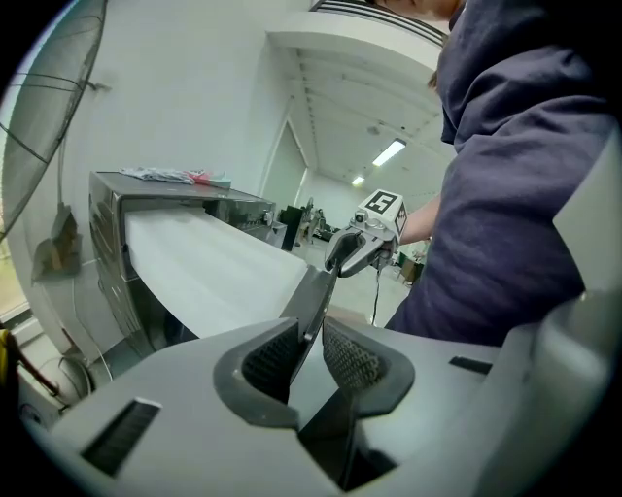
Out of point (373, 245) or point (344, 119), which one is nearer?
point (373, 245)

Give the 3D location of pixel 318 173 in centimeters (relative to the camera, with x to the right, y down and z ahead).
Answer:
(32.5, -267.4, 518.6)

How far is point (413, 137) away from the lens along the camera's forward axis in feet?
6.64

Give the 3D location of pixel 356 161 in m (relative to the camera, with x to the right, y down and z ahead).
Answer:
(1.546, -2.755, 4.382)

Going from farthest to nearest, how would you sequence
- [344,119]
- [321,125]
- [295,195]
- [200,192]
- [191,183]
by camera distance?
[295,195]
[321,125]
[344,119]
[191,183]
[200,192]

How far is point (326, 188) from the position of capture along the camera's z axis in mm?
5268

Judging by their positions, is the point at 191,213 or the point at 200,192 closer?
the point at 191,213

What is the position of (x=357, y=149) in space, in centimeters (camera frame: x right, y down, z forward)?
(130.3, -262.3, 351.2)

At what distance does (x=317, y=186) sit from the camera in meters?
5.28

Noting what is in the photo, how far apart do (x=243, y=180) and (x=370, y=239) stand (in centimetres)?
192.5

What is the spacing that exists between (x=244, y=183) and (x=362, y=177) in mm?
4602

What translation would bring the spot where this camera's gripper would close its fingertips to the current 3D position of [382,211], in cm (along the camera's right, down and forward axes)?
(13.2, -11.8, 15.3)

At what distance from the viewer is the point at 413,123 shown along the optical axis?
67.70 inches

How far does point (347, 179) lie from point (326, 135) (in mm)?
2014

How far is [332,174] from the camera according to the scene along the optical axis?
5.12 metres

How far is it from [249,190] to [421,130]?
300.6 cm

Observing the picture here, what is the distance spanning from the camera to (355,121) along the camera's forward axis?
93.46 inches

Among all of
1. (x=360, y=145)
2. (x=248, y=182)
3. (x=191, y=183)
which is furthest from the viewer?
(x=360, y=145)

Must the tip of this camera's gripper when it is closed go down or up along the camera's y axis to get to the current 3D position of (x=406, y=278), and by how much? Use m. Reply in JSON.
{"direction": "down", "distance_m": 1.113}

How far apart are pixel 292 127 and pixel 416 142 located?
2.49m

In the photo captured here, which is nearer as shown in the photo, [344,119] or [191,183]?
[191,183]

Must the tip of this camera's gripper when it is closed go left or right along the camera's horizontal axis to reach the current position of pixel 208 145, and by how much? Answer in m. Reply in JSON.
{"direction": "left", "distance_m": 0.853}

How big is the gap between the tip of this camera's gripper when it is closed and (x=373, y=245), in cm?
19.2

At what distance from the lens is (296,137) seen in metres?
3.12

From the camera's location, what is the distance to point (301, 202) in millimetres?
5436

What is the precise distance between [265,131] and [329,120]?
180.6 centimetres

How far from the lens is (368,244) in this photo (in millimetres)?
265
